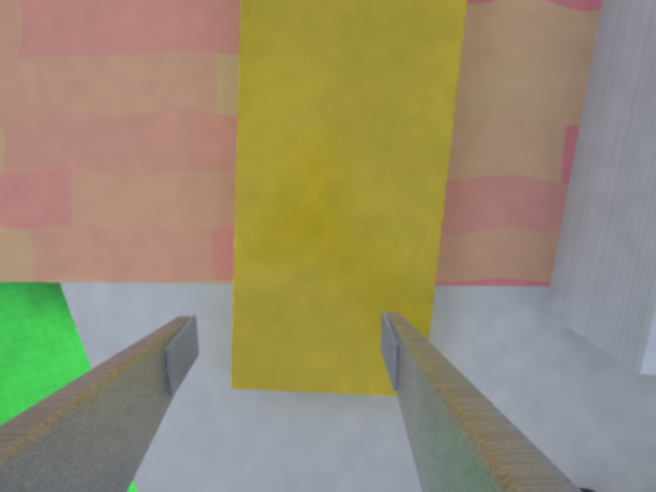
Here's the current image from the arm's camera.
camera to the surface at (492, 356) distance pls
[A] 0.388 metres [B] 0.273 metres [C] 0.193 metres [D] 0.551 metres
[B]
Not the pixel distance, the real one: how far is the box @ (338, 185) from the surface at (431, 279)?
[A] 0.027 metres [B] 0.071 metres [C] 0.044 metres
[B]
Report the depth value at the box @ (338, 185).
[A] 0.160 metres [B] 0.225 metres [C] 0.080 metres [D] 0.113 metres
[B]
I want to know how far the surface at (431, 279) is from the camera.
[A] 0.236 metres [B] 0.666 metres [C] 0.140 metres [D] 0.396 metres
[A]
